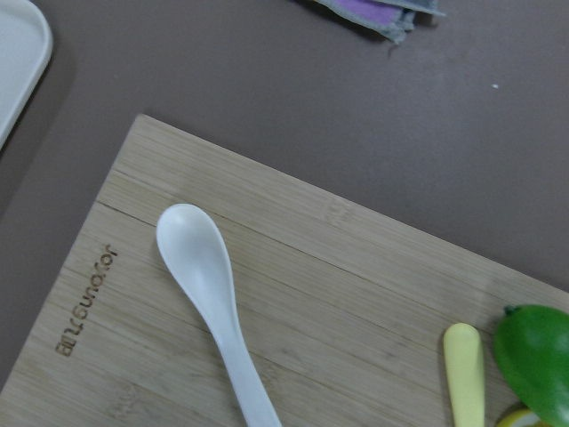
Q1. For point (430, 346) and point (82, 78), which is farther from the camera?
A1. Point (82, 78).

